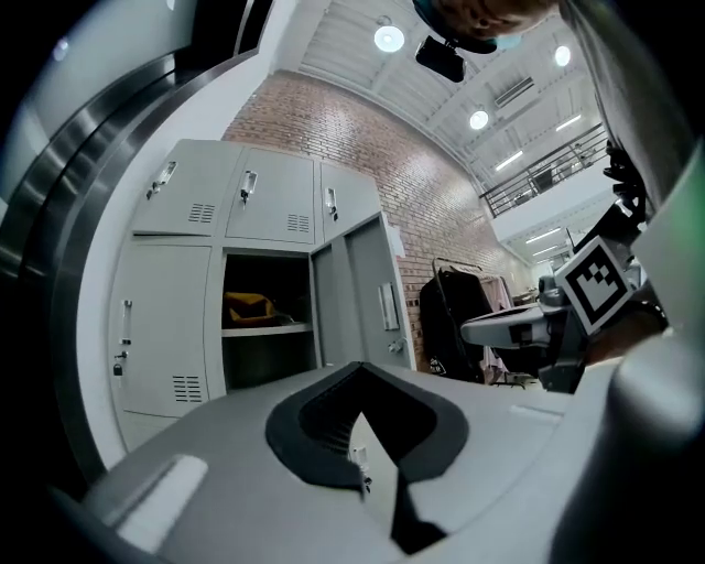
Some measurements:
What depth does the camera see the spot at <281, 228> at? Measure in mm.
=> 466
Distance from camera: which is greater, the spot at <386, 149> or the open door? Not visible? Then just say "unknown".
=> spot at <386, 149>
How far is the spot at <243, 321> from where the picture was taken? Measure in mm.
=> 407
